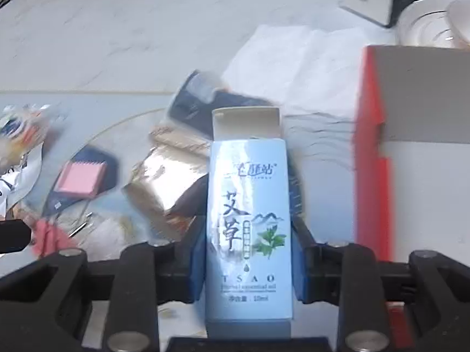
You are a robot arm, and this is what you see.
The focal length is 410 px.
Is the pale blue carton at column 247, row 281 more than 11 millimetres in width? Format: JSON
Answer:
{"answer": true}
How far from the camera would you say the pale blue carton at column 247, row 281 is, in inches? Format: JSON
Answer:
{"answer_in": 4.7}
